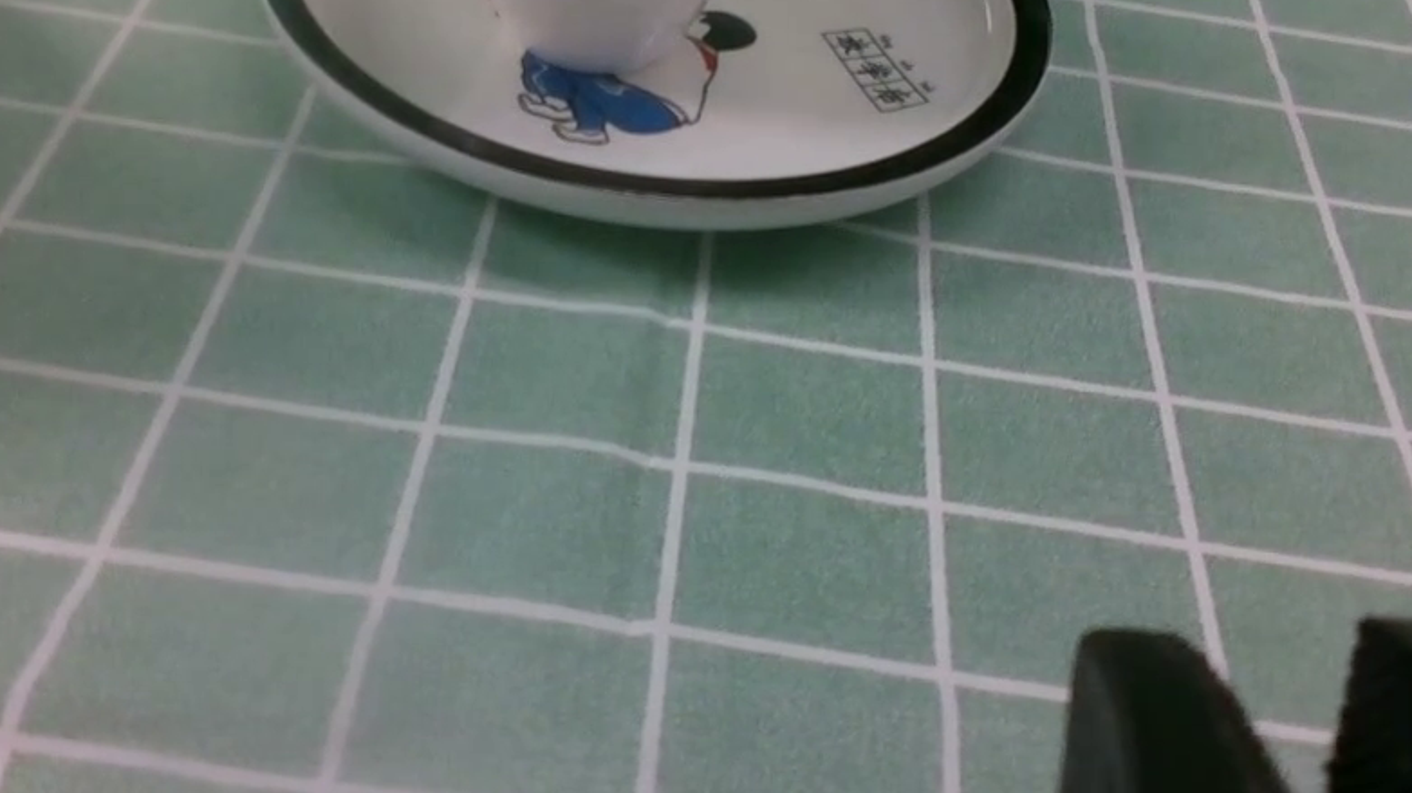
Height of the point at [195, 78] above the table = 0.0 centimeters.
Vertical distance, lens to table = 22.9 centimeters.
